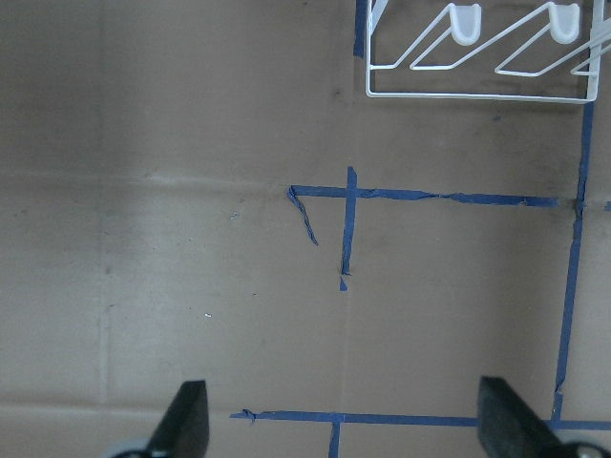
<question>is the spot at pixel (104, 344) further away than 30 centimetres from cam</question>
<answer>yes</answer>
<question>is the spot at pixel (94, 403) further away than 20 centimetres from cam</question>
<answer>yes</answer>
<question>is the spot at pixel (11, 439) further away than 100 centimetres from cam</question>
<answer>no</answer>
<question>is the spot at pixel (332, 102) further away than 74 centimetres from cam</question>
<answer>no</answer>
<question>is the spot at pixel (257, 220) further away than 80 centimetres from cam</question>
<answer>no</answer>
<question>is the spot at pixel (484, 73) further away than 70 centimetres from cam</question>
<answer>no</answer>
